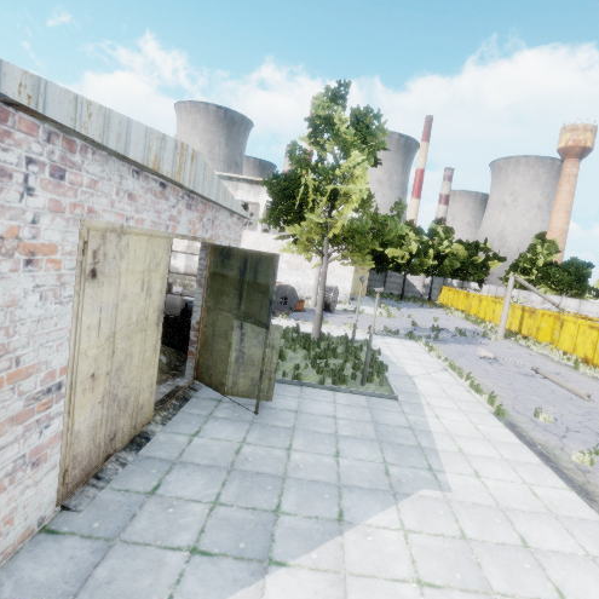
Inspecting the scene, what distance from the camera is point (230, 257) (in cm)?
1013

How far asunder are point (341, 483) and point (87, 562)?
401cm

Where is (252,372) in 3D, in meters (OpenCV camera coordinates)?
(-1.17, 1.87, 10.08)

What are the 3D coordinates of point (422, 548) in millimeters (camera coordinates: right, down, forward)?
(1857, 3707, 5653)

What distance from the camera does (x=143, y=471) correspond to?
683cm

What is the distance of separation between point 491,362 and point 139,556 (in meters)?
18.7

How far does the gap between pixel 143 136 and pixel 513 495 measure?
9125 millimetres

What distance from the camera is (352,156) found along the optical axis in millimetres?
16049

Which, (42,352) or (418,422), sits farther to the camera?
(418,422)

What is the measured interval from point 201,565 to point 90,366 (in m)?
3.11

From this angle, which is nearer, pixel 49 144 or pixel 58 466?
pixel 49 144

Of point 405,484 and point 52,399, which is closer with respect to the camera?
point 52,399

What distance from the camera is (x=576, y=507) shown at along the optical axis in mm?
7145

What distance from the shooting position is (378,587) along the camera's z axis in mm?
4896

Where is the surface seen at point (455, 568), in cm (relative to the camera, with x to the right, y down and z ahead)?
(223, 380, 534)

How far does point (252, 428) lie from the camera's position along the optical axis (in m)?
8.85

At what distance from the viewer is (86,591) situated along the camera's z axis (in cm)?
451

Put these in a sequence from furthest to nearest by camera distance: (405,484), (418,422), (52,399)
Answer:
1. (418,422)
2. (405,484)
3. (52,399)

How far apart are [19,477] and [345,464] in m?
5.31

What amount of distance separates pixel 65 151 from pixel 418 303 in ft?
155

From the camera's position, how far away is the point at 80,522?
5.53 metres

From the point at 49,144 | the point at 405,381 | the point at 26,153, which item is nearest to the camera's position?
the point at 26,153

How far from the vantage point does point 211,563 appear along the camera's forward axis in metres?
5.04
